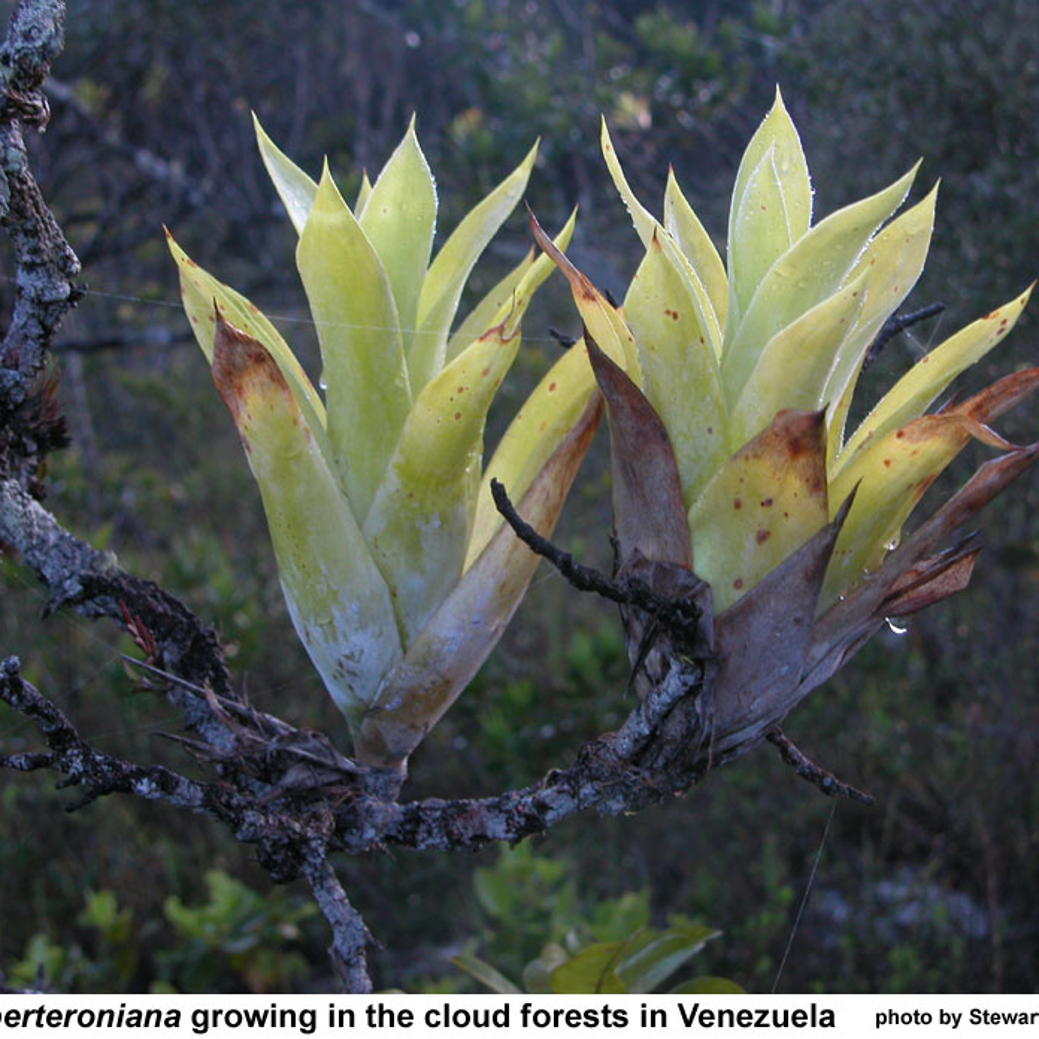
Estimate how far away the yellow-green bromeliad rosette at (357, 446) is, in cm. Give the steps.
Edge pixels: (255, 117), (419, 746)
Physical size ≈ 33.2 cm
Apparent size = sqrt((419 - 255)^2 + (746 - 117)^2) = 650 px
Focal length ≈ 1030 px
Distance from the camera = focal length * physical size / apparent size = 1030 * 33.2 / 650 = 52.6 cm
